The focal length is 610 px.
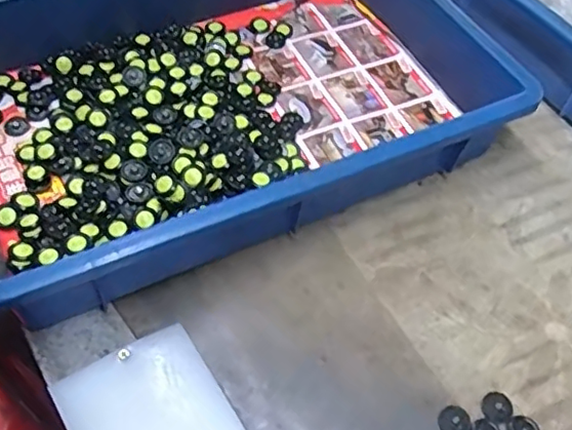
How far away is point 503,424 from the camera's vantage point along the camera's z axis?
395 millimetres

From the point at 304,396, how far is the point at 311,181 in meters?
0.143

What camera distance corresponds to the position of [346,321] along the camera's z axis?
0.435 meters

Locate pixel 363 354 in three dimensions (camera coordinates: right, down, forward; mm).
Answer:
(53, 97, 421)

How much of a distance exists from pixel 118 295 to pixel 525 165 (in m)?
0.355

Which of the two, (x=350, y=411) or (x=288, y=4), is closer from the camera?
(x=350, y=411)

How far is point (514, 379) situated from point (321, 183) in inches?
7.38

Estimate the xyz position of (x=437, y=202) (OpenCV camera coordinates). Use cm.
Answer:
(12.3, -1.0, 50.2)

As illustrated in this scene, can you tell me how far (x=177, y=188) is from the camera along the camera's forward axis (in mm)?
461

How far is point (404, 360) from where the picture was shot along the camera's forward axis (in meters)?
0.421

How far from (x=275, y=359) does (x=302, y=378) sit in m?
0.022

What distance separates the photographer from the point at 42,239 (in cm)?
43.4

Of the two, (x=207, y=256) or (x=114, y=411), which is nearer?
(x=114, y=411)

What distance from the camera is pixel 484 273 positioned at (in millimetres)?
466

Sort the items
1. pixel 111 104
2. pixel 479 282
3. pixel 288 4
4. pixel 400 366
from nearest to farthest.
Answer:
1. pixel 400 366
2. pixel 479 282
3. pixel 111 104
4. pixel 288 4

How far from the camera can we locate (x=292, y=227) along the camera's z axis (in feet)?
1.481

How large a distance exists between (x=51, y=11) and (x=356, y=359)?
1.281ft

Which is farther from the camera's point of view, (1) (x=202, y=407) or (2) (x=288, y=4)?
(2) (x=288, y=4)

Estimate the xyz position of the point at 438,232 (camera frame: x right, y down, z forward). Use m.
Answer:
(0.120, 0.014, 0.486)

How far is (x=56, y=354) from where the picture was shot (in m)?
0.402

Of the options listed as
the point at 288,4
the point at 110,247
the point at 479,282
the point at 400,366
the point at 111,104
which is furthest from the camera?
the point at 288,4

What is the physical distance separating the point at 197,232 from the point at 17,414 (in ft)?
0.982

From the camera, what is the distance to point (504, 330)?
0.439 metres
